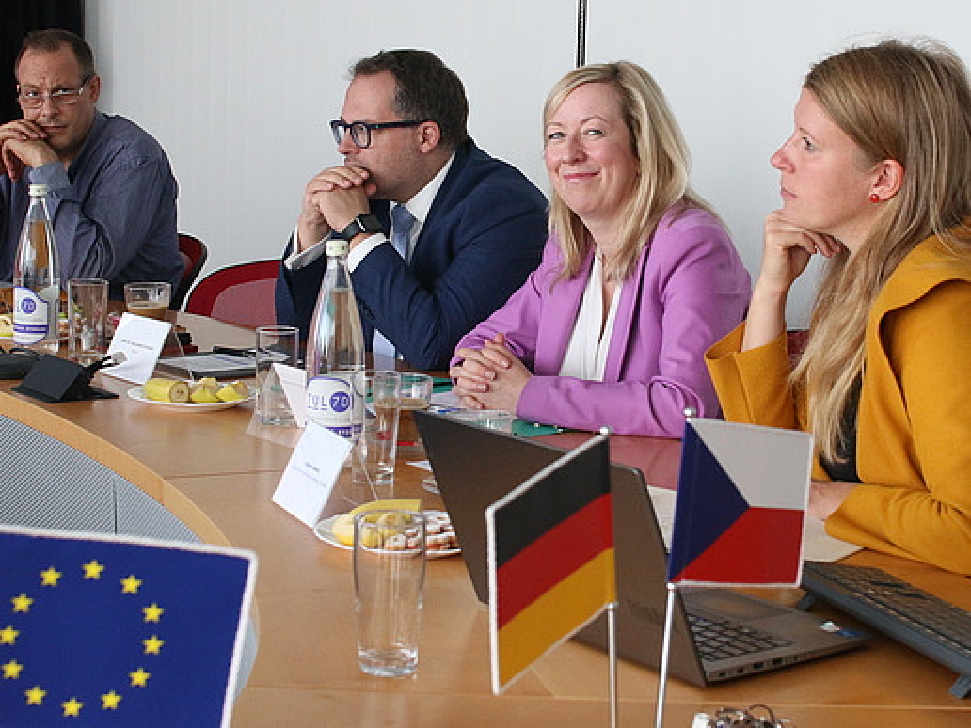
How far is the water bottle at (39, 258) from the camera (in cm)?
319.1
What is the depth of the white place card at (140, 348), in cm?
293.7
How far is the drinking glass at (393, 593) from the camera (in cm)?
188.1
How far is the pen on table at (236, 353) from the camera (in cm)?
311.9
